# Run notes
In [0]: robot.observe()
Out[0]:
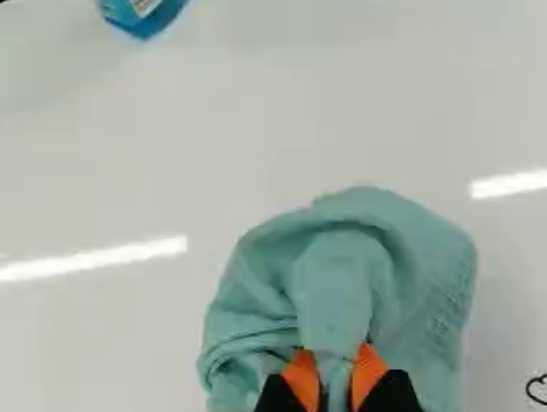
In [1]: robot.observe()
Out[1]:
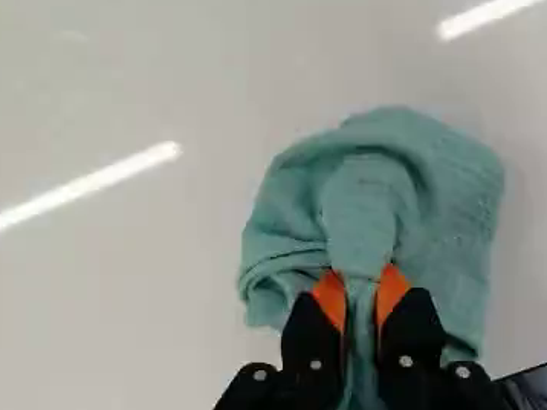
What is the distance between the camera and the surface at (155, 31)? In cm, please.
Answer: 31.2cm
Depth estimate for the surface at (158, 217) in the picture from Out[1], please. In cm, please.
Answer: 30.4cm
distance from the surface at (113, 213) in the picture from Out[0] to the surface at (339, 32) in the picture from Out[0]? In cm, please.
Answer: 26.7cm
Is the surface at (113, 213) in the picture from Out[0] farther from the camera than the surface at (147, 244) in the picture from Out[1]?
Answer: yes
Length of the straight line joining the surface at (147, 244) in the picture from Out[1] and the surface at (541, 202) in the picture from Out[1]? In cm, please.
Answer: 28.7cm
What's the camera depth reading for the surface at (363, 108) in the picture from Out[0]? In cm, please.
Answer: 36.0cm
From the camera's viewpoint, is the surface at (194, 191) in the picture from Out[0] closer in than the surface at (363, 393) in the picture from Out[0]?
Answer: no
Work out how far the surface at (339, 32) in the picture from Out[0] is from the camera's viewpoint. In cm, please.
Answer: 40.0cm
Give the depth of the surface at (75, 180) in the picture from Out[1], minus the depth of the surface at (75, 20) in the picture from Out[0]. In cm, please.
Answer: -16.5cm
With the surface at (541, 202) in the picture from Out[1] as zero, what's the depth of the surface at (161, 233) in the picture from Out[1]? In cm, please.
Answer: 9.6cm
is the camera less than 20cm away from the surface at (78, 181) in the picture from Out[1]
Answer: no
